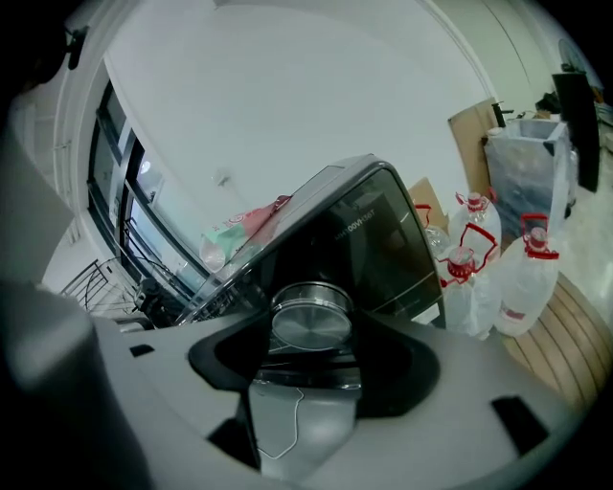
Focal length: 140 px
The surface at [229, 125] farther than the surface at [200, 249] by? 0.34 meters
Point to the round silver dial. [311, 317]
